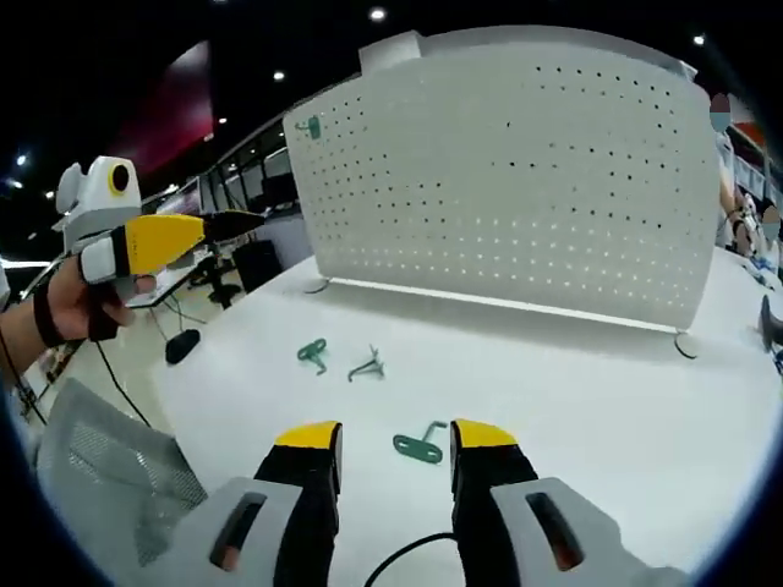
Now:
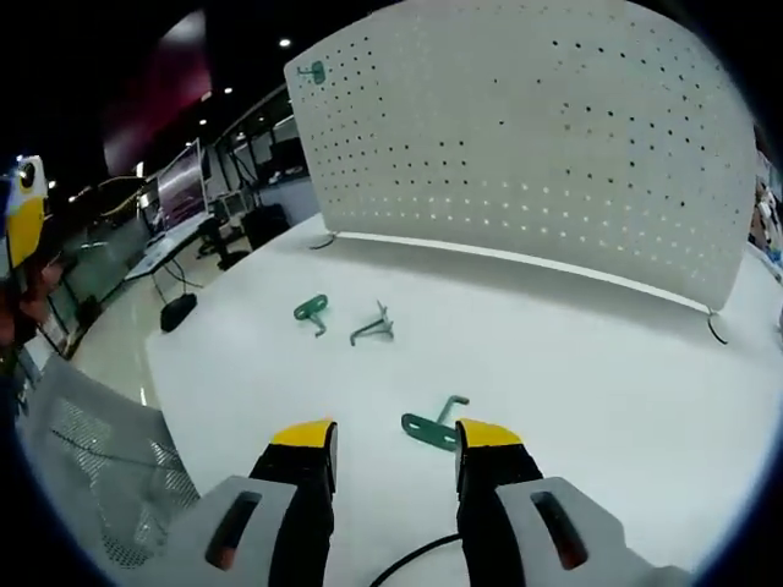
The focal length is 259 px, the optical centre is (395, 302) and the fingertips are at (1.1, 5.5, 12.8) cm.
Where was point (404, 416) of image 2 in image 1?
[395, 437]
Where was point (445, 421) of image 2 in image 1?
[430, 439]
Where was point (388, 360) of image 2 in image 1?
[381, 393]
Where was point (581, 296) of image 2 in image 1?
[556, 333]
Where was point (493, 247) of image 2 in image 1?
[475, 292]
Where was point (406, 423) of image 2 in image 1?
[397, 443]
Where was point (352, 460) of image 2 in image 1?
[352, 474]
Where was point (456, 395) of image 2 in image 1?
[437, 421]
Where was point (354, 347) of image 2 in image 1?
[351, 384]
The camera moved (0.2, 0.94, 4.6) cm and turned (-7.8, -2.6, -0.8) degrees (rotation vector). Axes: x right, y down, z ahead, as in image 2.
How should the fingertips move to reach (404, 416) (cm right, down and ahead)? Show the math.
Match in image 1: (395, 437)
Lens distortion: too large to triangulate
Depth by eye ≈ 15.8 cm
Right of the camera ≈ 0.6 cm
Down from the camera ≈ 7.5 cm
From the fingertips = (right, down, depth) - fingertips = (0.6, 7.5, 15.8) - (1.1, 5.5, 12.8) = (-0.5, 2.0, 3.0) cm
Between the fingers? no
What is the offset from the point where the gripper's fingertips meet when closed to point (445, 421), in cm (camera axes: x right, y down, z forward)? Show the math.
Match in image 1: (430, 439)
Lens distortion: too large to triangulate
Depth by eye ≈ 16.8 cm
Right of the camera ≈ 3.6 cm
Down from the camera ≈ 8.5 cm
From the fingertips = (right, down, depth) - fingertips = (3.6, 8.5, 16.8) - (1.1, 5.5, 12.8) = (2.5, 3.0, 4.0) cm
Between the fingers? no
